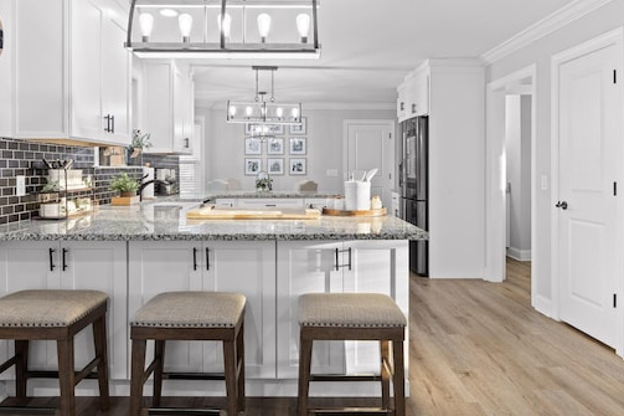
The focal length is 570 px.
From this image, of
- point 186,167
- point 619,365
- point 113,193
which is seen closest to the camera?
point 619,365

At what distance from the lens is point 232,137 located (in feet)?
31.9

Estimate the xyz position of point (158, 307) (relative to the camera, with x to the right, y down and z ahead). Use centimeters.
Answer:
(-64, 41, 235)

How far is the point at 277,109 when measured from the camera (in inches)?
262

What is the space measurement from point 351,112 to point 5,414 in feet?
26.8

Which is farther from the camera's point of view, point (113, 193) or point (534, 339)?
point (113, 193)

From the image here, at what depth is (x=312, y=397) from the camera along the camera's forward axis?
9.48 feet

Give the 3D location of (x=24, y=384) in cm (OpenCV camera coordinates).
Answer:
(-141, 86, 274)

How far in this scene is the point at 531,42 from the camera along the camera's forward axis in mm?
5111

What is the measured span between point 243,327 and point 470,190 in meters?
4.25

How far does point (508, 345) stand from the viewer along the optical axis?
3923 mm

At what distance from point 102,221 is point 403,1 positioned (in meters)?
2.62

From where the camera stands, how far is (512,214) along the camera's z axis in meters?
7.92

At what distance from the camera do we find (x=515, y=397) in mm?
2989

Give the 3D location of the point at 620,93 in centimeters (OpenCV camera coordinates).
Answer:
(198, -73, 373)

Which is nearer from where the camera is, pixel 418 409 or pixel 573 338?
pixel 418 409

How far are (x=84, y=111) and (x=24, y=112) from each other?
0.32 meters

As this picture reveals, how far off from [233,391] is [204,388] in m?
0.70

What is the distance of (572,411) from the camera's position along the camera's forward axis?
2830mm

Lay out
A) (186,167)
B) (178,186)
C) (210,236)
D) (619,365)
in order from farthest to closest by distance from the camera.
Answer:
(186,167) → (178,186) → (619,365) → (210,236)

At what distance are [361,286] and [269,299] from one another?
458mm

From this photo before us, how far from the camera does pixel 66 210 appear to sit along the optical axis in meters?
3.30

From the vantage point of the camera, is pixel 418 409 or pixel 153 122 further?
pixel 153 122
